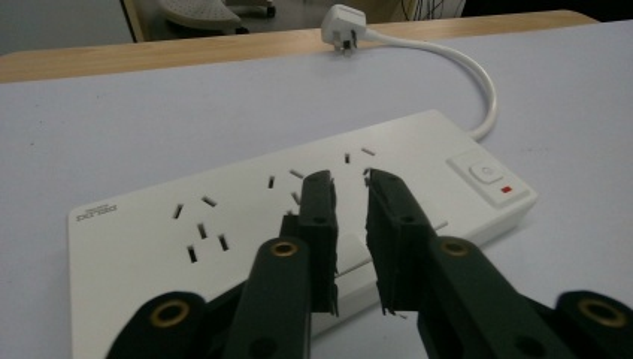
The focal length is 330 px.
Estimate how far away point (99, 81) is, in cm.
24.3
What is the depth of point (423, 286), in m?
0.08
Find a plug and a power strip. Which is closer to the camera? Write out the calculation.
Plug: pixel (344, 26), depth ≈ 29.3 cm
Power strip: pixel (170, 237), depth ≈ 13.4 cm
Compare the depths: 13.4 < 29.3
Closer to the camera: power strip
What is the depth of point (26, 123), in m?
0.20
